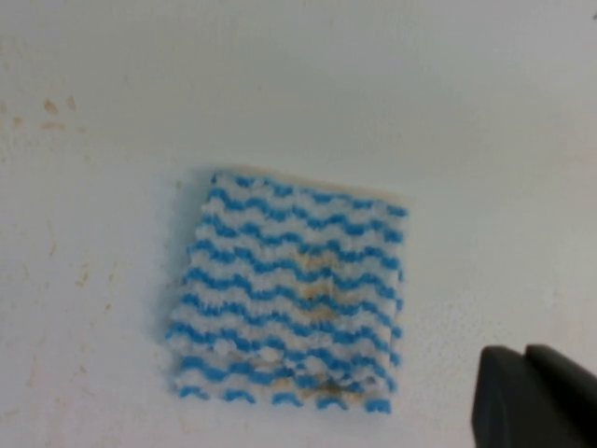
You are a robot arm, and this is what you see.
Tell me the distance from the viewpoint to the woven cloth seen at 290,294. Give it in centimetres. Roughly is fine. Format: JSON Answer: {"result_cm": 28}
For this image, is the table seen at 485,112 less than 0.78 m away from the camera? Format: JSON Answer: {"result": true}
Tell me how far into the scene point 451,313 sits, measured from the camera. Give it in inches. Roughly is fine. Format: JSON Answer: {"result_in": 12}
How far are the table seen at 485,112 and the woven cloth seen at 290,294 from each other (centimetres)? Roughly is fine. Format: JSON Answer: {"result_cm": 18}
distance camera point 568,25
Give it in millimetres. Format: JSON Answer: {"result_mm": 390}
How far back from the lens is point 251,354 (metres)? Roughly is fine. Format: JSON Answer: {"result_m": 0.27}
